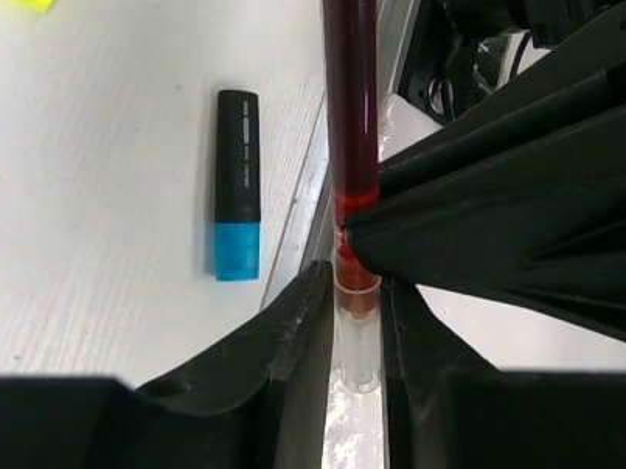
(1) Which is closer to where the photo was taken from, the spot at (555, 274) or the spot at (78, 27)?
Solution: Checking the spot at (555, 274) against the spot at (78, 27), the one with less depth is the spot at (555, 274).
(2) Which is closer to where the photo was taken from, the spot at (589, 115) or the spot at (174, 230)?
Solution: Checking the spot at (589, 115) against the spot at (174, 230), the one with less depth is the spot at (589, 115).
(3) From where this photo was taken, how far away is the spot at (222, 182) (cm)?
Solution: The depth of the spot at (222, 182) is 33.3 cm.
